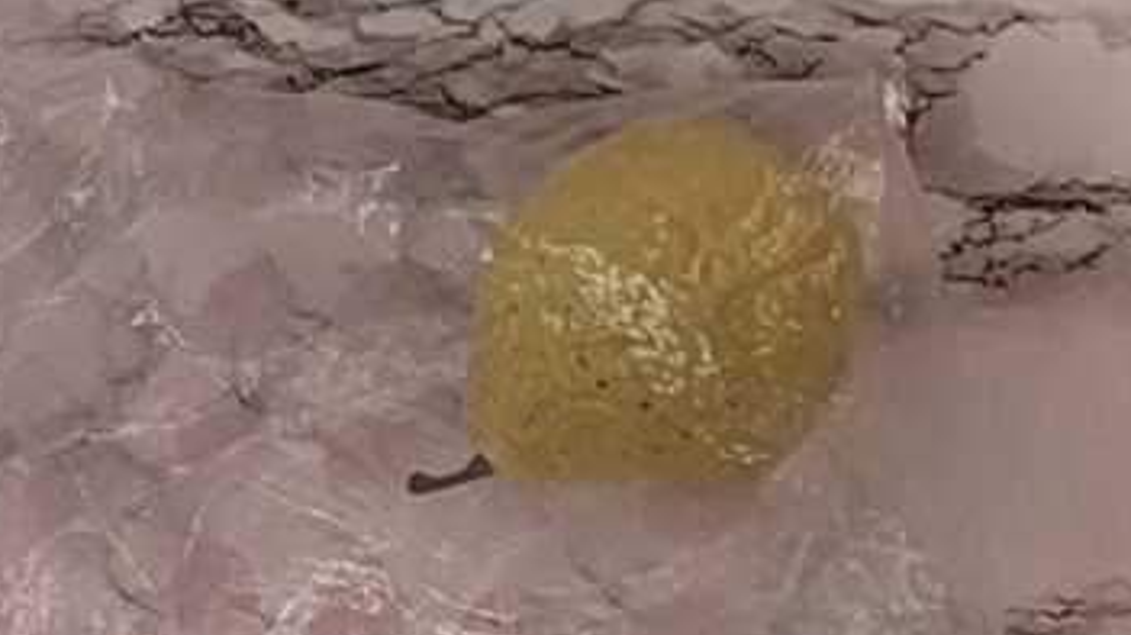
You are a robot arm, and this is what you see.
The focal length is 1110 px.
the cream speckled pear near (668,291) depth estimate: 7.5 in
the cream speckled pear near (668,291) physical width: 2.9 in
